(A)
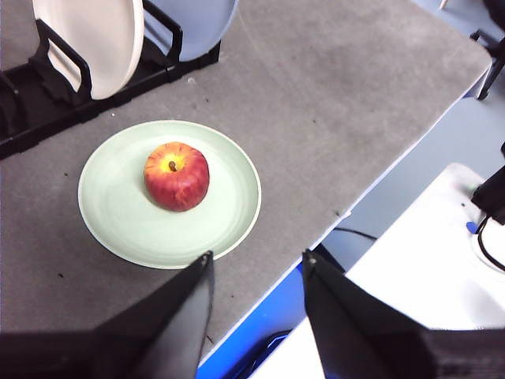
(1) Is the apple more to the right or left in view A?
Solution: Left.
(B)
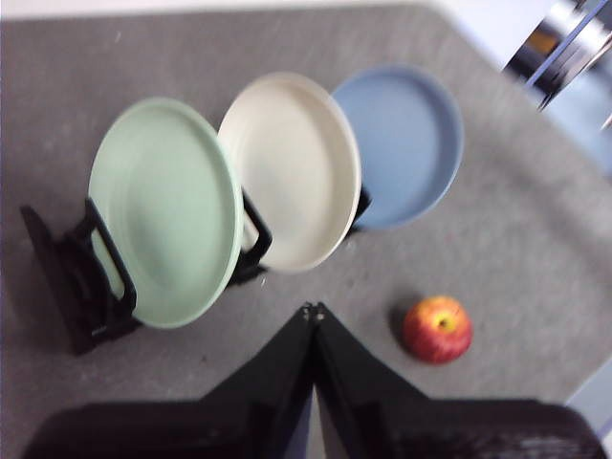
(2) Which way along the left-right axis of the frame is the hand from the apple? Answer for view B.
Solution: Left.
